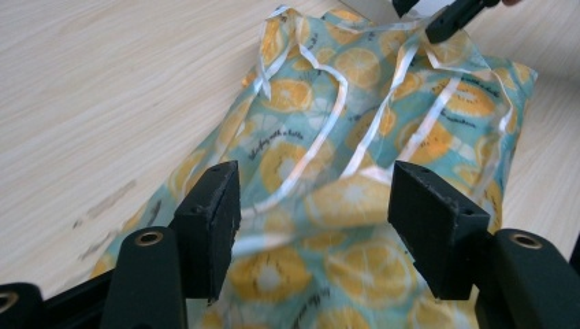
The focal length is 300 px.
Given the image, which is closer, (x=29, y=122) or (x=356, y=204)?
(x=356, y=204)

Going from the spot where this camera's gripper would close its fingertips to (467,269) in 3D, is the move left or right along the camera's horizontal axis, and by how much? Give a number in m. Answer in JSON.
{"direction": "right", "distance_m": 0.034}

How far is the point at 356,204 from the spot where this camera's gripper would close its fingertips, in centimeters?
7.5

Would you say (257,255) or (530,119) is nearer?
(257,255)

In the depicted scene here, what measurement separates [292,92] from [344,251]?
15.6cm

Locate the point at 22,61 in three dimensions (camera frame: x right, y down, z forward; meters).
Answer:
(-0.254, -0.098, 0.281)

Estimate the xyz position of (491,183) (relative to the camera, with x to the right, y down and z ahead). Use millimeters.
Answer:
(127, 11, 185)

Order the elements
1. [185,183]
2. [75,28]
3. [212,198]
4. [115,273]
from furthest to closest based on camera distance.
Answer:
[75,28] > [185,183] > [212,198] > [115,273]

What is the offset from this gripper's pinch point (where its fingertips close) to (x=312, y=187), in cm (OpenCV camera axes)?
(0.8, 1.0, 11.6)

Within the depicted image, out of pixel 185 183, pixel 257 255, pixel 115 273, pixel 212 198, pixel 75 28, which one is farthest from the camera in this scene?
pixel 75 28

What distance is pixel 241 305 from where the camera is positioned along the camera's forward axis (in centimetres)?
16.6

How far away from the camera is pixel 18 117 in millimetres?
250

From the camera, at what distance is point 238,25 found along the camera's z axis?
13.28 inches

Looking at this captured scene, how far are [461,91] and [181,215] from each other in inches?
9.01

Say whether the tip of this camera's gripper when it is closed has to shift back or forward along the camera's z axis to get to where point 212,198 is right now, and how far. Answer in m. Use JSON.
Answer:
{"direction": "back", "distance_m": 0.037}

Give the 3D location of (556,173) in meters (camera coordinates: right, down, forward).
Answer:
(0.254, 0.008, 0.281)

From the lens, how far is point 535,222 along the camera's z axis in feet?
0.831

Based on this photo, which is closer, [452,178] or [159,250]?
[159,250]

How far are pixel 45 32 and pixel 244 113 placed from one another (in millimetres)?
233

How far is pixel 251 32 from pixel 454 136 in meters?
0.242

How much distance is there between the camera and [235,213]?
0.310 ft

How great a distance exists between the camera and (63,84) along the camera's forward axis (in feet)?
0.892

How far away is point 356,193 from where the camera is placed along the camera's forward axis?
0.605 ft

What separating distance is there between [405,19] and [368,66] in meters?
0.082

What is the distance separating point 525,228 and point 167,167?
0.305m

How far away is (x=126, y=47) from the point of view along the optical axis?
0.303 meters

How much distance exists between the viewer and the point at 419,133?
0.205 m
